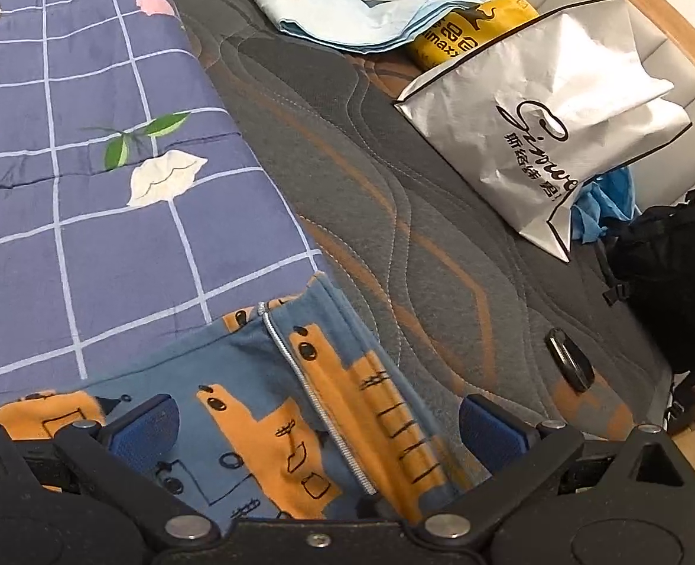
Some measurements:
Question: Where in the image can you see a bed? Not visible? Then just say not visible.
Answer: 373,169

